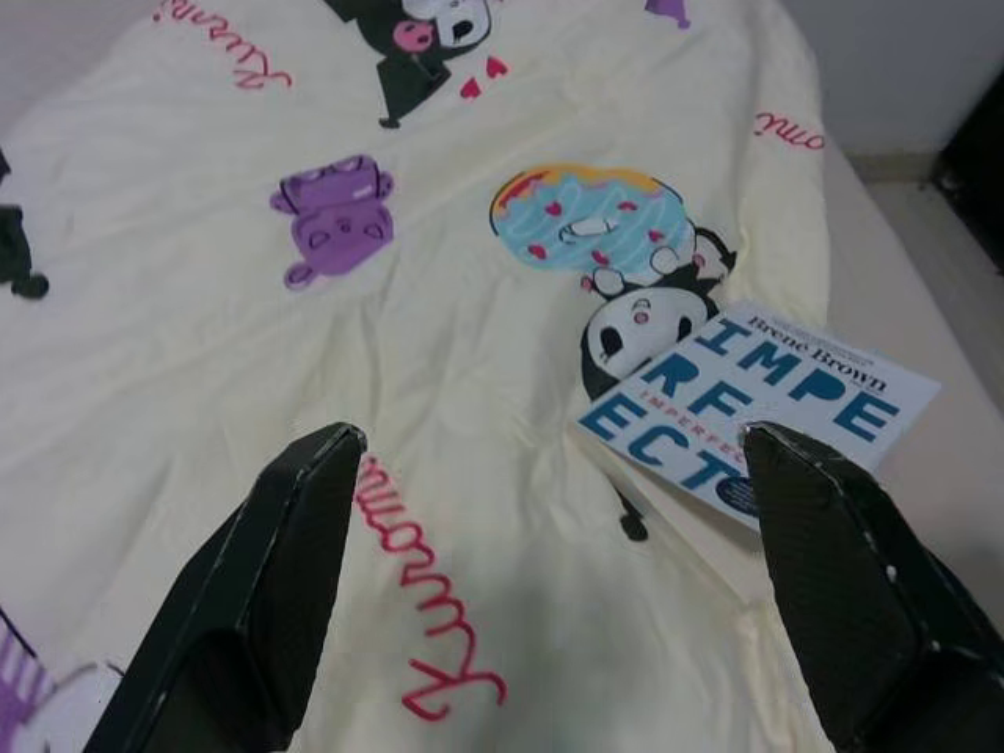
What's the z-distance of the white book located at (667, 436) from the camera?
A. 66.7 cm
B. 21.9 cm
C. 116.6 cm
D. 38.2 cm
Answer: D. 38.2 cm
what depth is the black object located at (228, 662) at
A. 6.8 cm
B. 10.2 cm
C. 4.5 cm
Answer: A. 6.8 cm
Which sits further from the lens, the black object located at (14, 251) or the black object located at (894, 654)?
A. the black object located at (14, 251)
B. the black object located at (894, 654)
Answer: A. the black object located at (14, 251)
